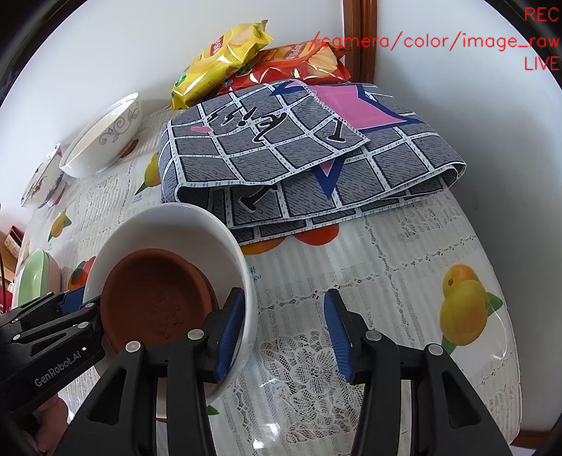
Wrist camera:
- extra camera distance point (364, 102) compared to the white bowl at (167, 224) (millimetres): 57
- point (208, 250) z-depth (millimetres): 124
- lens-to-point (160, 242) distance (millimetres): 126
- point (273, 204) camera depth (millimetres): 156
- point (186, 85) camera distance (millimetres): 239
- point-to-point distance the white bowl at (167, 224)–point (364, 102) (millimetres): 211
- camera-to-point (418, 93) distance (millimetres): 261
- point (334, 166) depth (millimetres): 164
